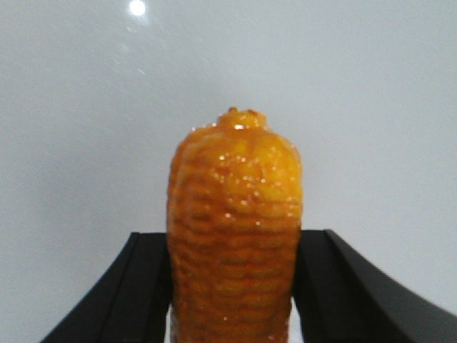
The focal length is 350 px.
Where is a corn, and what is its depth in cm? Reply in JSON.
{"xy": [233, 204], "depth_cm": 9.2}
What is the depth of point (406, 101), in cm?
21.9
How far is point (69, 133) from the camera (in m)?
0.197
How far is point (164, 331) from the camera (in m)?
0.097
